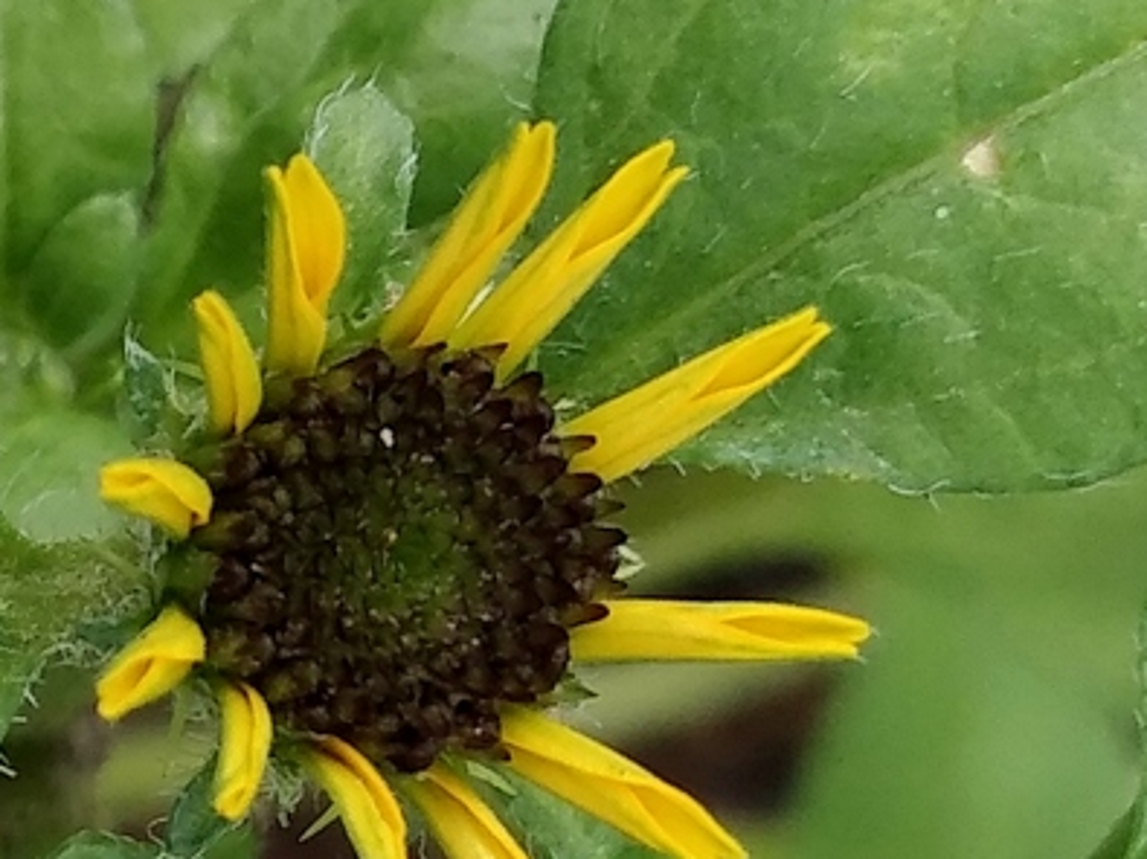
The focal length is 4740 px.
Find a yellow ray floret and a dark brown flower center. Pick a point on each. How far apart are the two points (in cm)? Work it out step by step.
Yellow ray floret: at (715, 631), depth ≈ 16.7 cm
Dark brown flower center: at (402, 555), depth ≈ 17.0 cm
Offset across the image ≈ 1.1 cm
Depth offset = 17.0 − 16.7 = 0.3 cm
Straight-line distance = √(offset across the image² + depth offset²) = √(1.1² + 0.3²) = 1.1 cm
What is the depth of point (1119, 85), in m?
0.169
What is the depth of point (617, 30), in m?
0.171
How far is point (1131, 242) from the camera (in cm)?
16.9
